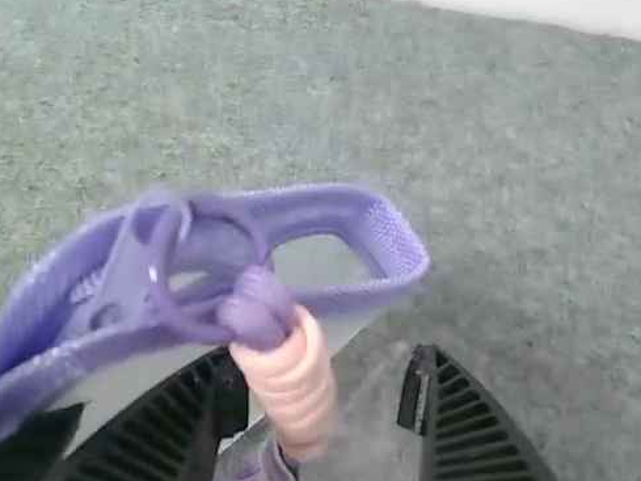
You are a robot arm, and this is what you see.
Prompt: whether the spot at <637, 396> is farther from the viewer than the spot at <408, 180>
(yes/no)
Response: no

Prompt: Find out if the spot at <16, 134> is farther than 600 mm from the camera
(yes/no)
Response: no

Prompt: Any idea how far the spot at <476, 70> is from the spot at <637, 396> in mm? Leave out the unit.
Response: 239

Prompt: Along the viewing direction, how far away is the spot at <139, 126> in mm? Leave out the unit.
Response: 386

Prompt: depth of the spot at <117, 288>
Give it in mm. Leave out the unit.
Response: 96

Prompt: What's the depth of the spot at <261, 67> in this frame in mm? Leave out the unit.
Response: 419

